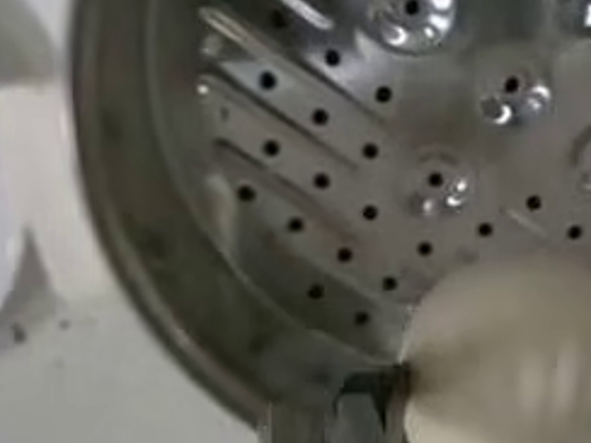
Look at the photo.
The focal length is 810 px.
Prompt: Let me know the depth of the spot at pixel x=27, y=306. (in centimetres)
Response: 55.8 cm

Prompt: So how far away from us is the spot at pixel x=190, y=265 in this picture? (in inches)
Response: 12.8 in

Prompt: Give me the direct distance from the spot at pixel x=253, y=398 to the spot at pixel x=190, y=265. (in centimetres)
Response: 5.7 cm

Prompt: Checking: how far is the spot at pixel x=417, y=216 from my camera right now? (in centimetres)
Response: 34.8 cm

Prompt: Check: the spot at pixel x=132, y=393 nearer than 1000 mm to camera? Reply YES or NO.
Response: YES

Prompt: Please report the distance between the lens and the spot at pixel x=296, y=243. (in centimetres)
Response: 35.7 cm

